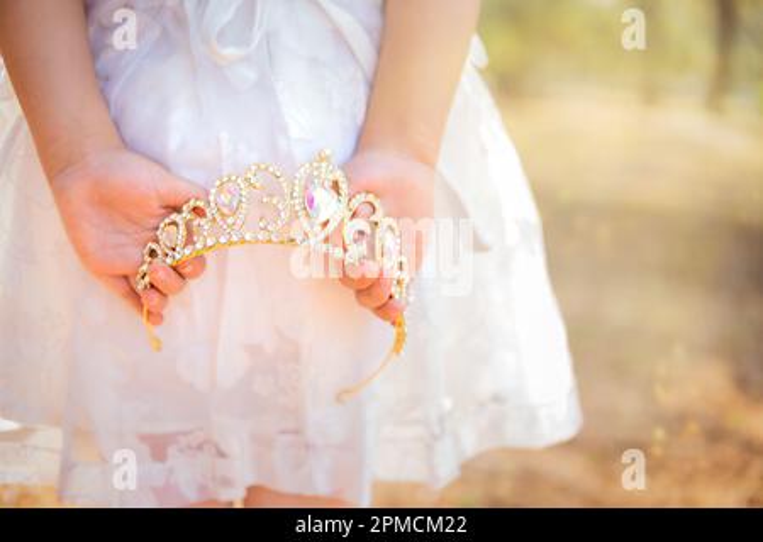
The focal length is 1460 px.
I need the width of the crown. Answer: Approximately 11.6 centimeters.
